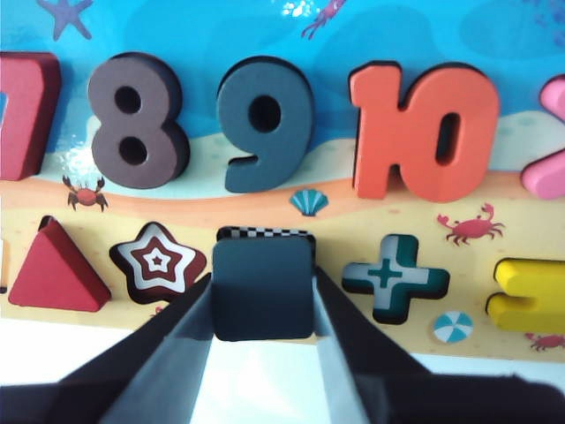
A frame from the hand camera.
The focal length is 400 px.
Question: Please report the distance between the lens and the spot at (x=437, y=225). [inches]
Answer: I'd estimate 4.9in.

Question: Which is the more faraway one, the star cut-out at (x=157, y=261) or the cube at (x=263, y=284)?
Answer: The star cut-out, by depth.

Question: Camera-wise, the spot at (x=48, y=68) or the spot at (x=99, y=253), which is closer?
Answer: The spot at (x=48, y=68) is nearer the lens.

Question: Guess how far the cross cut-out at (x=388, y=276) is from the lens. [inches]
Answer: Looks like 5.4in.

